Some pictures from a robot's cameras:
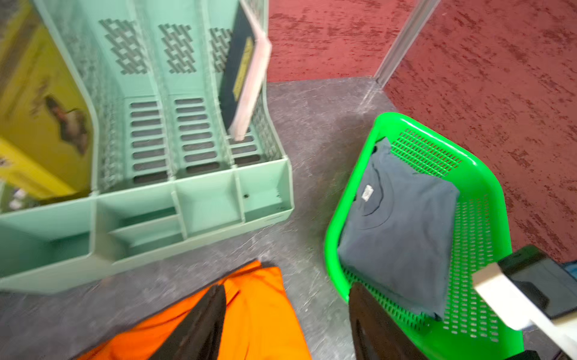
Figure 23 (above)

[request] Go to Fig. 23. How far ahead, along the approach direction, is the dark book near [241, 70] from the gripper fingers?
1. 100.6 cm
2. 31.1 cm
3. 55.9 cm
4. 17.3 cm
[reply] 2.
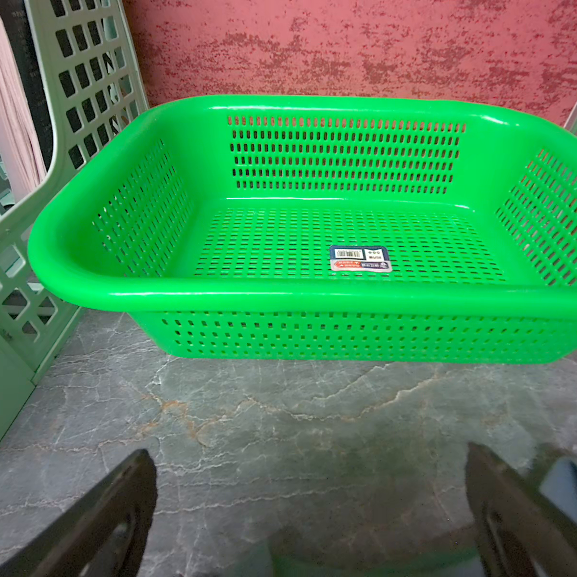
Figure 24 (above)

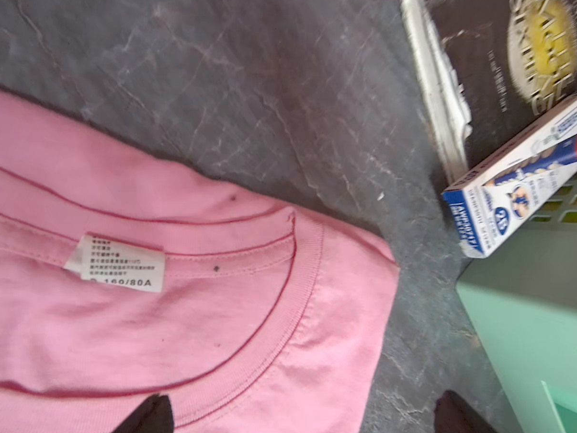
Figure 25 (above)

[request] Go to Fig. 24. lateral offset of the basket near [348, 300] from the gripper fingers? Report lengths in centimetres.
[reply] Right 1.8 cm
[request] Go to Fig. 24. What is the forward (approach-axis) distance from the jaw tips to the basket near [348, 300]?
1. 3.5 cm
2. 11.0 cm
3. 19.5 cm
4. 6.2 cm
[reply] 4.
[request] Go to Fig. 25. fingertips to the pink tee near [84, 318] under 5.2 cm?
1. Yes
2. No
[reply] 2.
